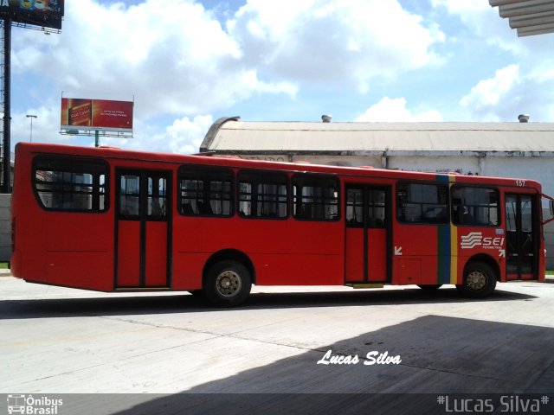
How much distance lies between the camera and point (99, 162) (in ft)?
30.0

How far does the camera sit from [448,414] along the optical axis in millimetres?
4492

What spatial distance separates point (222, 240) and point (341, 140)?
71.5 ft

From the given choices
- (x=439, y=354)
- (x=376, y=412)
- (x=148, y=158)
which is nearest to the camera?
(x=376, y=412)

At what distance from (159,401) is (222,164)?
602 centimetres

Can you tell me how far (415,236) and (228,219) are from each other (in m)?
4.41

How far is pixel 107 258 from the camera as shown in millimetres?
9102

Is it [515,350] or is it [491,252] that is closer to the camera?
[515,350]

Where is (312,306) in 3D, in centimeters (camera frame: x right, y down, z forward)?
(76, 210, 1070)

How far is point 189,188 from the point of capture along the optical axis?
9.74 metres

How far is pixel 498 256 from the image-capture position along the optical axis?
12.3 meters

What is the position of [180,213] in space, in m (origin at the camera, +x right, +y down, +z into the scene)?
(-1.85, 0.11, 9.66)

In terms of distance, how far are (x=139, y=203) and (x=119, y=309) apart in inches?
84.5

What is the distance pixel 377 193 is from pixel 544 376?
6127 mm

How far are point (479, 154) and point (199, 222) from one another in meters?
21.6

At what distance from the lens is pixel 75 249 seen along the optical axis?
353 inches

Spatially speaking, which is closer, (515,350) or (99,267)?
(515,350)

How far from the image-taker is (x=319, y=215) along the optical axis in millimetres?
10789

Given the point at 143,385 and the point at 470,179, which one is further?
the point at 470,179

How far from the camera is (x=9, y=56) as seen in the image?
41.6 metres

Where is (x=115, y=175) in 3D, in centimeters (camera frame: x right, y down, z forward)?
(-296, -58, 925)

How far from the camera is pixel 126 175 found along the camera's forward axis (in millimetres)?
9328

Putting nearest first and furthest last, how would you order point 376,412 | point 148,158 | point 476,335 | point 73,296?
point 376,412 < point 476,335 < point 148,158 < point 73,296
